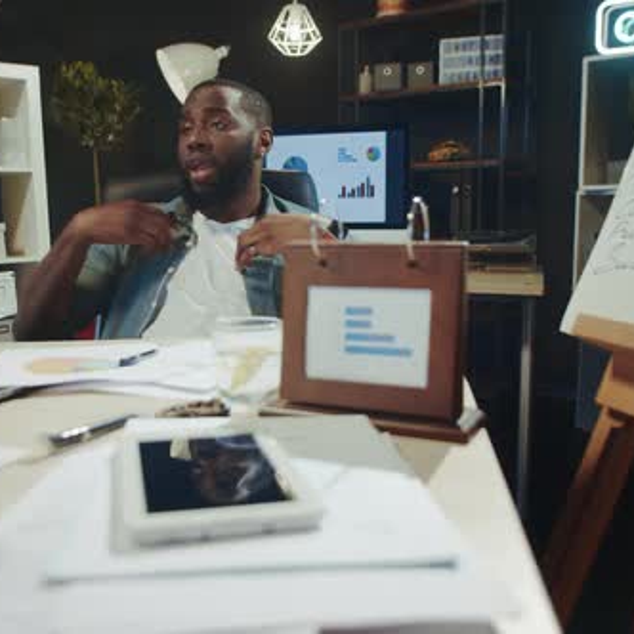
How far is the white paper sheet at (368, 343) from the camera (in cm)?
72.7
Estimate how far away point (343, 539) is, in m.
0.419
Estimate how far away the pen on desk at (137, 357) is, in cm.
105.5
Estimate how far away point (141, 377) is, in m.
0.942
